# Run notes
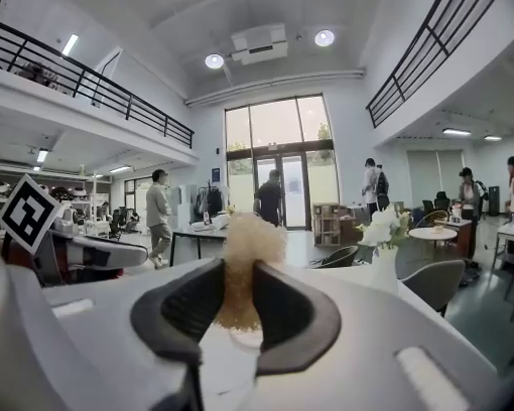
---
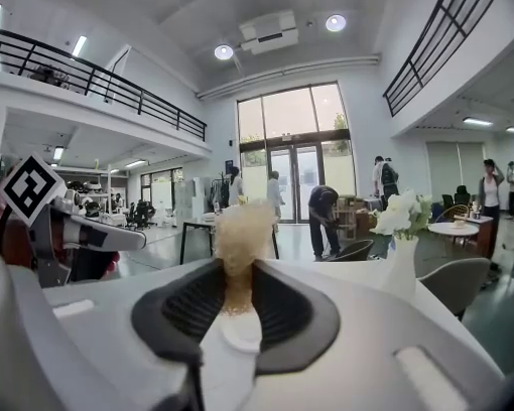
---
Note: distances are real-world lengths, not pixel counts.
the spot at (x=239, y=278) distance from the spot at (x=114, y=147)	18.2 ft
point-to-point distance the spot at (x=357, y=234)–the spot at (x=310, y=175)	7.4 ft
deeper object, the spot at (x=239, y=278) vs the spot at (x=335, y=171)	the spot at (x=335, y=171)
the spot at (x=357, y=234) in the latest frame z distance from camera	10.1 ft
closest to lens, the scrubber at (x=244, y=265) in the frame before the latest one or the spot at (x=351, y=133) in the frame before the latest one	the scrubber at (x=244, y=265) in the frame before the latest one
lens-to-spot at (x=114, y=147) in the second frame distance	10.5 ft
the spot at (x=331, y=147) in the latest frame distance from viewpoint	14.0 ft
